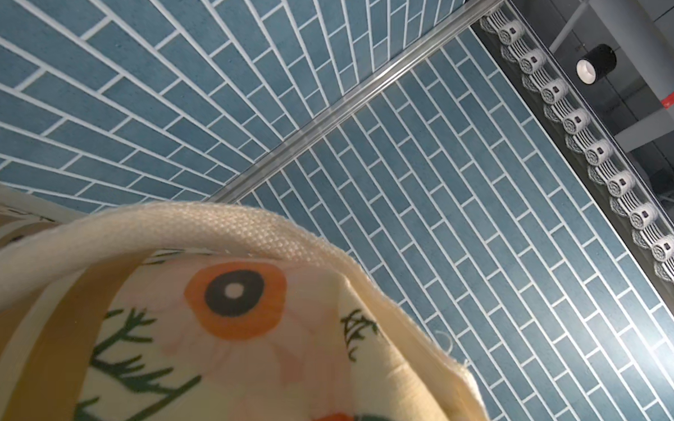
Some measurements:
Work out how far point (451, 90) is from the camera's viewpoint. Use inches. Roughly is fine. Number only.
32
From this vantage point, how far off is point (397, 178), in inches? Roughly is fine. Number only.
32
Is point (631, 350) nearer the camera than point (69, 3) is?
No
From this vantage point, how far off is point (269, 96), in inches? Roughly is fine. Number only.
27
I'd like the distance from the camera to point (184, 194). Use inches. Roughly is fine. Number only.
31
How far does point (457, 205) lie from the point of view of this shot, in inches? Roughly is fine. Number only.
31
